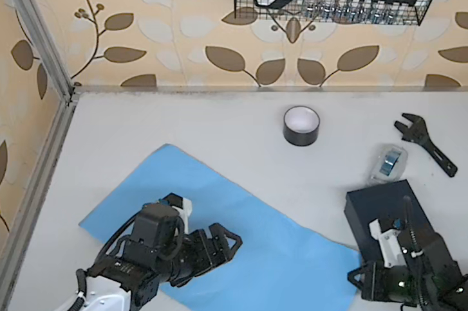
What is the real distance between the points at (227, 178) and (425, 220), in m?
0.42
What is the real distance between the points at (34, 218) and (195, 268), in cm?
45.8
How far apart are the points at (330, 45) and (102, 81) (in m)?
0.60
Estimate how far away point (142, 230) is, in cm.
67.4
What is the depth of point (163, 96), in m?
1.22
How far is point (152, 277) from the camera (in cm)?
65.1
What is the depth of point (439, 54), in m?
1.18
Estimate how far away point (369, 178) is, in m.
1.02
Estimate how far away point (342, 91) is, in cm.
123.7
